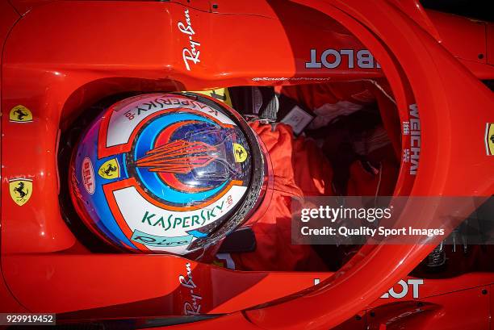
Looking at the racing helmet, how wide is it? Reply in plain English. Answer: 23.9 cm wide.
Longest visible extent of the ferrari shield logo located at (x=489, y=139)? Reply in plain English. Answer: Estimated 4.9 cm.
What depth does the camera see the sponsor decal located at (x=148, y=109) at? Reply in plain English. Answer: Maybe 110.7 cm.
